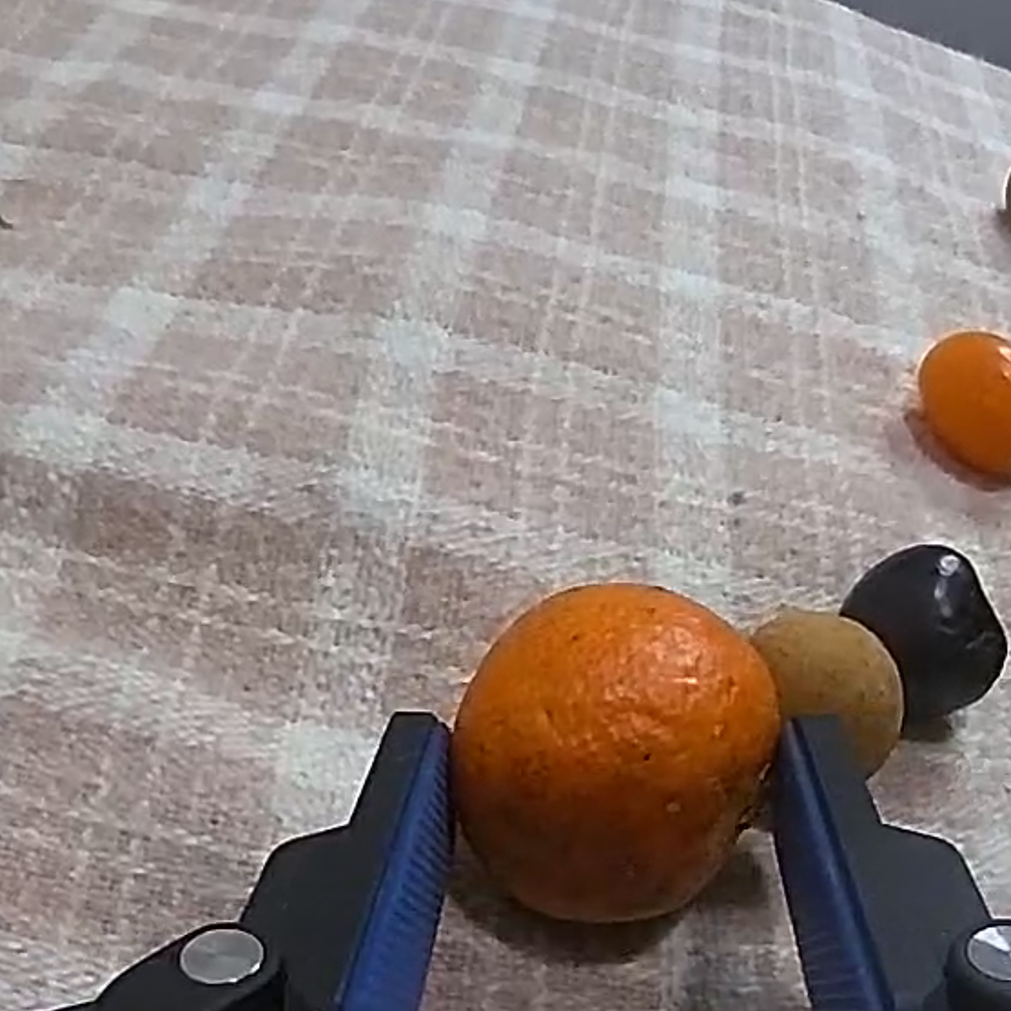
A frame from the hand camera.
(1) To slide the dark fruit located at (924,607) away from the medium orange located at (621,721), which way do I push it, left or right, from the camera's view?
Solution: Right.
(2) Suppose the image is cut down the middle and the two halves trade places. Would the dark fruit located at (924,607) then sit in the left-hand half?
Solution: Yes.
